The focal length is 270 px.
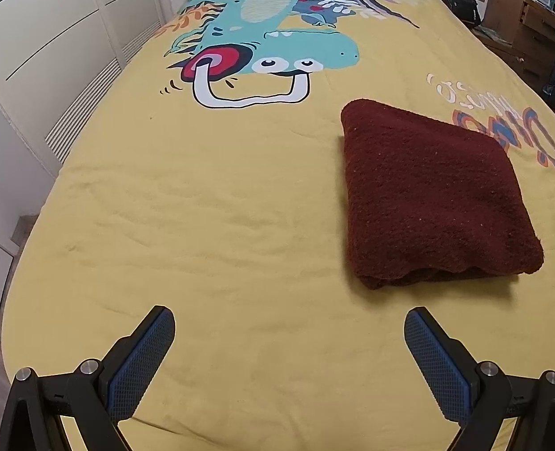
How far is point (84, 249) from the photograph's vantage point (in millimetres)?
356

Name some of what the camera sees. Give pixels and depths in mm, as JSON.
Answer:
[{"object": "yellow bedspread", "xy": [219, 218], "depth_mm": 356}, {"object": "dark red fuzzy garment", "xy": [433, 195], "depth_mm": 263}]

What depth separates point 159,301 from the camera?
0.31m

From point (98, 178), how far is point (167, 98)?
23.5 cm

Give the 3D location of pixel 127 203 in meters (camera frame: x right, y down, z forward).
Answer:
(-0.237, -0.034, 0.388)

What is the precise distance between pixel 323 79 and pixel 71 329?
0.63m

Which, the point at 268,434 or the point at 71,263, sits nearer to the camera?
the point at 268,434

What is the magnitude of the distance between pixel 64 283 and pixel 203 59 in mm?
613

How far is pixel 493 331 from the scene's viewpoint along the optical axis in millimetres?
242

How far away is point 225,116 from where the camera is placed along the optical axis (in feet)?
1.51

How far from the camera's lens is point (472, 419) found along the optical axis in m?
0.04

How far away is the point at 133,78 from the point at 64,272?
0.58 metres

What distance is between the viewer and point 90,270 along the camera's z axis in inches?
13.28

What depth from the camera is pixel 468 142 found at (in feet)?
0.94

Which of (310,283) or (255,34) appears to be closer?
(310,283)

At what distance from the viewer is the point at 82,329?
0.963 feet

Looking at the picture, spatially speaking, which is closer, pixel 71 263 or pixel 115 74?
pixel 71 263

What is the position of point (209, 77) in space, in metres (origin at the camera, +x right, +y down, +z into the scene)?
(-0.158, -0.338, 0.550)
